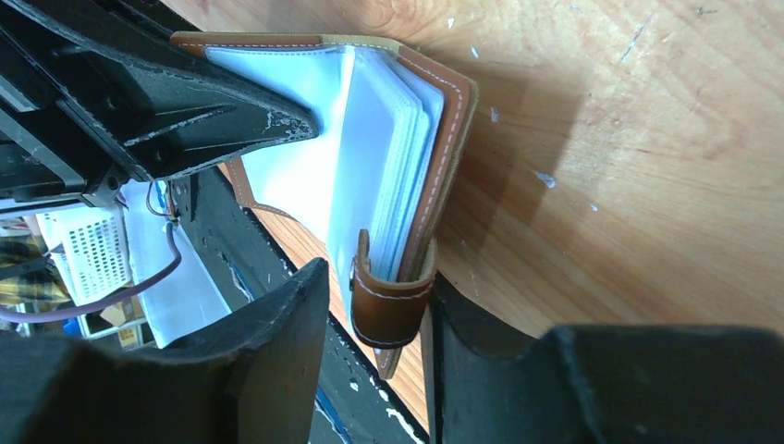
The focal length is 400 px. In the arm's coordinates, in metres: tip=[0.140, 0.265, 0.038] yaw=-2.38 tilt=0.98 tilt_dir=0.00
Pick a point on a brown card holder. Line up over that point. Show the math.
Brown card holder: at (387, 302)
Spot straight below the gripper: (419, 251)
Offset right in the picture ≈ 0.035 m (measured in the arm's xy plane; from this camera angle, the point appears left of the landing spot)
Offset up in the picture ≈ 0.006 m (measured in the arm's xy plane; from this camera angle, the point appears below the landing spot)
Picture right, in the arm's axes = (cos(yaw), sin(yaw)) = (cos(-2.38), sin(-2.38)) = (-0.724, -0.690)
Picture up, in the arm's axes = (-sin(yaw), cos(yaw)) = (0.690, -0.724)
Move = offset right × picture right + offset up × picture up = 0.035 × (-0.724, -0.690) + 0.006 × (0.690, -0.724) = (-0.021, -0.028) m
Target = tip + move = (0.140, 0.265) + (-0.021, -0.028) = (0.119, 0.237) m
Distance to move = √((-0.021)² + (-0.028)²) = 0.035 m
Lined up before moving (within 0.02 m)? 0.035 ≥ 0.02, so no
